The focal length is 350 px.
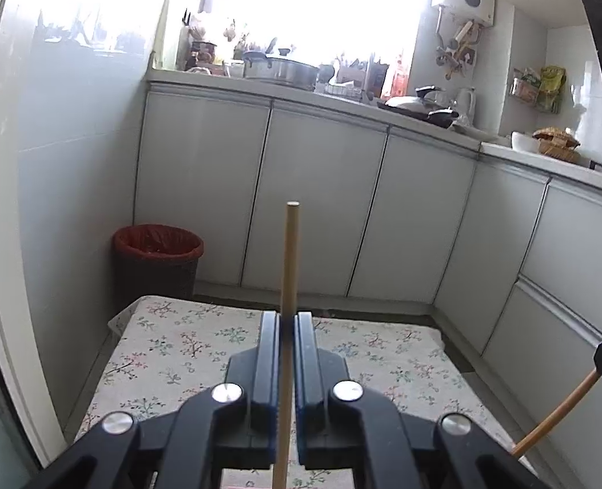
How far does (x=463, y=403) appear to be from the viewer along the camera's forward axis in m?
0.505

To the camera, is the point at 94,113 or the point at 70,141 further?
the point at 94,113

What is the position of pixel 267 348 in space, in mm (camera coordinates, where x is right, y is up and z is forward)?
(-10, -30, 98)

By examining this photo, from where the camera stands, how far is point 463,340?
1207 millimetres

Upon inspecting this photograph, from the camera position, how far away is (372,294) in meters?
1.336

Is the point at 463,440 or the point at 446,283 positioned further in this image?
the point at 446,283

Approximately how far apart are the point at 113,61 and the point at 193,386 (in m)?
0.683

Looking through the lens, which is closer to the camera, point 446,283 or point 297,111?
point 297,111

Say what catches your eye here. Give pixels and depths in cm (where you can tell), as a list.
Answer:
- wooden chopstick (288, 264)
- floral-clothed table (199, 350): 51.5 cm
- red-lined bin (157, 258): 82.8 cm

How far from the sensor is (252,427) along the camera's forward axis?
0.072 m

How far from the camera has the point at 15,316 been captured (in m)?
0.240

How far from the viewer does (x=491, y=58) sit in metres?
1.435

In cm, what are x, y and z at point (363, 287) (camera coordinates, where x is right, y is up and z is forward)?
(23.6, -16.2, 131.3)

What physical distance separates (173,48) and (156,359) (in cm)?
108.0

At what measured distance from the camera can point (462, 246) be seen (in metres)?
1.265

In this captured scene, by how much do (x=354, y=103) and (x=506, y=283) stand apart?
2.514 feet

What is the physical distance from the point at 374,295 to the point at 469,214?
1.592ft

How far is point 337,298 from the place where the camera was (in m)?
1.310
